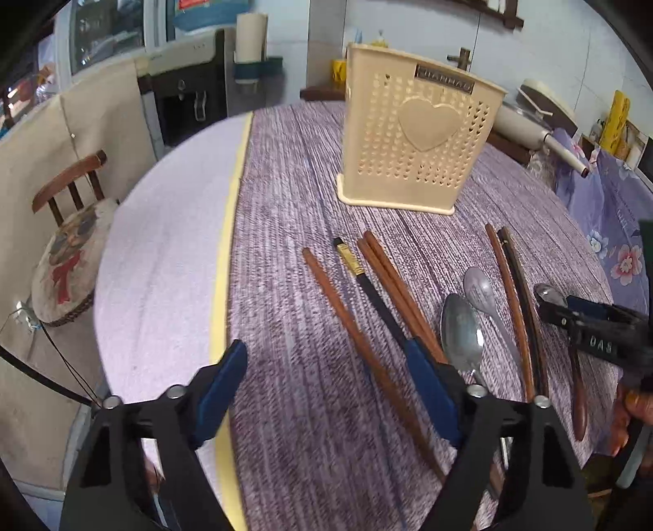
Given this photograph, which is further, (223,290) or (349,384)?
(223,290)

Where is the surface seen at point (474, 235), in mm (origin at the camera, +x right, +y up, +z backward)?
(157, 41, -233)

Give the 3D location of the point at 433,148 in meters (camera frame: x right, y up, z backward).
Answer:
(0.095, 0.113, -0.190)

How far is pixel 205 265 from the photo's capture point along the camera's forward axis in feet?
0.608

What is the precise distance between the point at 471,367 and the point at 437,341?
0.105 feet

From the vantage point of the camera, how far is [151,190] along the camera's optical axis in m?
0.251

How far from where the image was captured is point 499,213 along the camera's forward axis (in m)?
0.269

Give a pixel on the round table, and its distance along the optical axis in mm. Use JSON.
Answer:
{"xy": [171, 228], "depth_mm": 210}

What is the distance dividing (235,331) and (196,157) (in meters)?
0.288

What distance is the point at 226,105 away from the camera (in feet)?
1.928

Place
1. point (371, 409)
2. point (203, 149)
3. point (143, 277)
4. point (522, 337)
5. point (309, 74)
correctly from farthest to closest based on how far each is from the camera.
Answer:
point (309, 74) → point (203, 149) → point (143, 277) → point (522, 337) → point (371, 409)

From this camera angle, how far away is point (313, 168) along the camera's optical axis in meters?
0.285

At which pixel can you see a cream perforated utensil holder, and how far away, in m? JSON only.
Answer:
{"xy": [416, 141], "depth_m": 0.184}

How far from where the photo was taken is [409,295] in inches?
6.89

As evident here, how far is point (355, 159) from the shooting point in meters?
0.205

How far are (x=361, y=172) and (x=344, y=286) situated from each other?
0.109m

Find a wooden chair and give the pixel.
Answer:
[69, 228]

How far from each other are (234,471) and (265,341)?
0.279 feet

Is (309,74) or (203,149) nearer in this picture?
(203,149)

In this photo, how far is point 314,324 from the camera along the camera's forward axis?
16.2 centimetres
